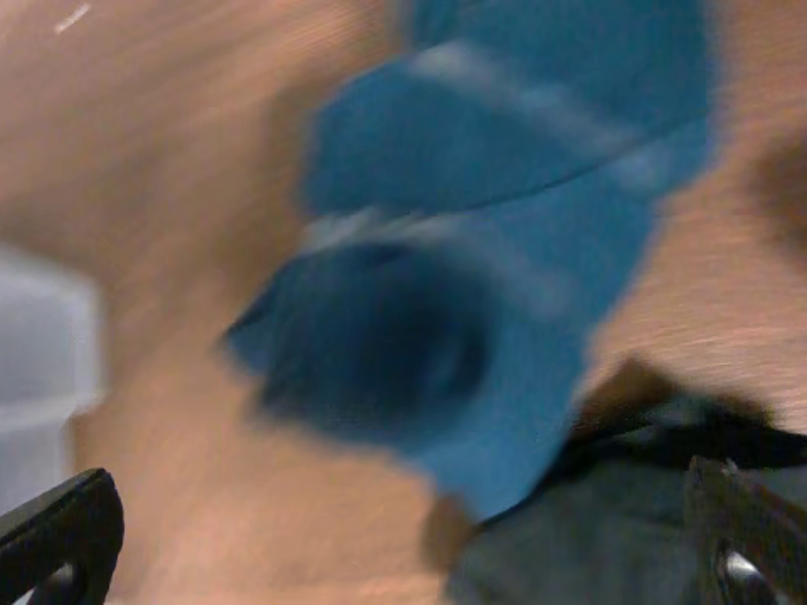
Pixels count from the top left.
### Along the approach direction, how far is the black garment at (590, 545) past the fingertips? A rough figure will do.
7 cm

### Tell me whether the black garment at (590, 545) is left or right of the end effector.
right

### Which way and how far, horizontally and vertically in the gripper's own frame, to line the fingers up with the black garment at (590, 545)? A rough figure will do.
right: 8 cm and down: 9 cm

